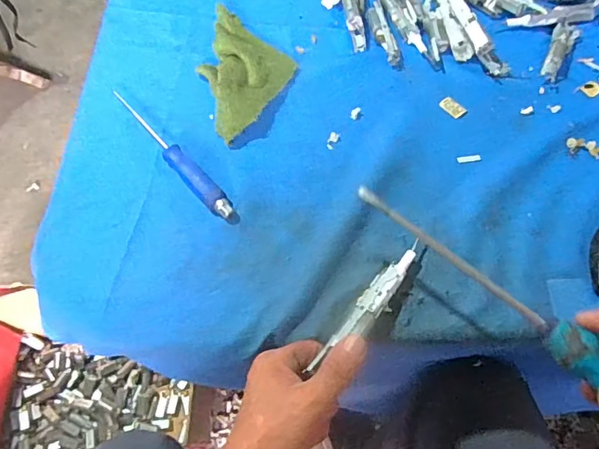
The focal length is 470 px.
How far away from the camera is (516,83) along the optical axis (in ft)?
1.629

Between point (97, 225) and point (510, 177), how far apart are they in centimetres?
38.0

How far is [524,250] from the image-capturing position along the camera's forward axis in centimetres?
41.0

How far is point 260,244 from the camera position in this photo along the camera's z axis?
1.341 ft

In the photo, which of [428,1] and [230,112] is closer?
[230,112]

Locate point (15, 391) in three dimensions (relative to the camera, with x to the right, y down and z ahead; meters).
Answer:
(-0.538, 0.315, 0.925)

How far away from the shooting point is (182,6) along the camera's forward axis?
549 mm

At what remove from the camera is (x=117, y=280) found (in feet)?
1.292

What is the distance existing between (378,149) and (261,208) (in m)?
0.129

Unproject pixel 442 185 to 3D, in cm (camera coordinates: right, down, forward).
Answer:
(13.5, -3.7, 44.1)

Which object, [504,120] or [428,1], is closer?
[504,120]

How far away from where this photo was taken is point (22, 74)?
1.318m

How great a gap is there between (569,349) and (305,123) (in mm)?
304

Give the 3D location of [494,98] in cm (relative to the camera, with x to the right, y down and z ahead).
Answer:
(20.6, -13.4, 48.9)

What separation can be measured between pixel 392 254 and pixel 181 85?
0.937 ft

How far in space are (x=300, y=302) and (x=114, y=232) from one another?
171mm

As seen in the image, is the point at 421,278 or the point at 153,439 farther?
the point at 153,439

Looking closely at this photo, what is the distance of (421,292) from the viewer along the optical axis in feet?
1.263

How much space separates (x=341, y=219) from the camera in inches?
16.47

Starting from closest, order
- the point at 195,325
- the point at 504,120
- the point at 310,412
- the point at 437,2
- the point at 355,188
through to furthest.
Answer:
the point at 310,412, the point at 195,325, the point at 355,188, the point at 504,120, the point at 437,2

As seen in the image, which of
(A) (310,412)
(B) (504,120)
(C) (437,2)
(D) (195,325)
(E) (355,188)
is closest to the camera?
(A) (310,412)

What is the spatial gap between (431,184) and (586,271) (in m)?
0.149

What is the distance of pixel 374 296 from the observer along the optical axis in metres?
0.364
